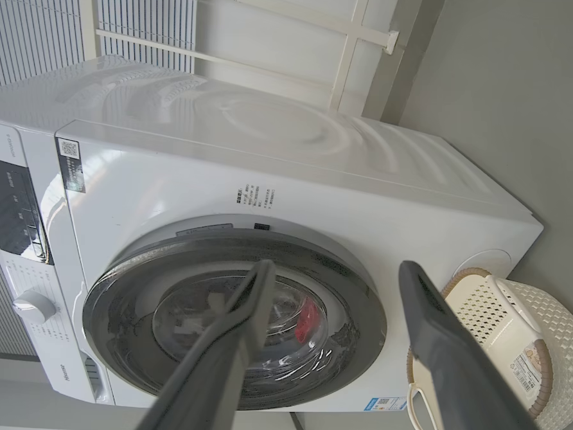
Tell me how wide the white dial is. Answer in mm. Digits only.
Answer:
55
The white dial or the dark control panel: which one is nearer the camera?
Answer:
dark control panel
